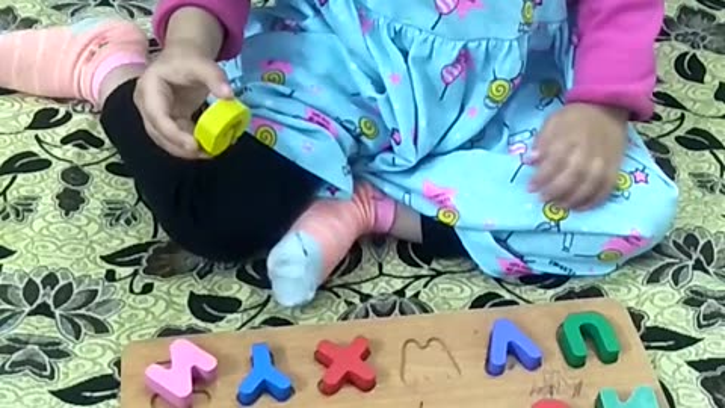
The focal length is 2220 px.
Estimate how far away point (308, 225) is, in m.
1.524
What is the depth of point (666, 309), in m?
1.509
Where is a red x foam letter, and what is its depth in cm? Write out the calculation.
Pixel: (345, 366)
Endpoints: (314, 358), (373, 370)
Apparent span = sqrt((373 - 314)**2 + (370 - 358)**2) = 60 px
Physical span ~ 3.9 cm
Depth = focal length * physical span / apparent span = 2220 * 3.9 / 60 = 144.3 cm
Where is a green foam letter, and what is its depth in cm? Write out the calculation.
Pixel: (591, 333)
Endpoints: (558, 333), (620, 346)
Apparent span = sqrt((620 - 558)**2 + (346 - 333)**2) = 63 px
Physical span ~ 4.2 cm
Depth = focal length * physical span / apparent span = 2220 * 4.2 / 63 = 148.0 cm
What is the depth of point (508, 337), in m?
1.451
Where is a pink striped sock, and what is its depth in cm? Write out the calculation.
Pixel: (325, 242)
Endpoints: (272, 287), (381, 194)
Apparent span = sqrt((381 - 272)**2 + (287 - 194)**2) = 143 px
Physical span ~ 9.8 cm
Depth = focal length * physical span / apparent span = 2220 * 9.8 / 143 = 152.1 cm
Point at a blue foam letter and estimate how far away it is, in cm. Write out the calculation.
Pixel: (508, 346)
Endpoints: (490, 339), (539, 361)
Apparent span = sqrt((539 - 490)**2 + (361 - 339)**2) = 54 px
Physical span ~ 3.6 cm
Depth = focal length * physical span / apparent span = 2220 * 3.6 / 54 = 148.0 cm
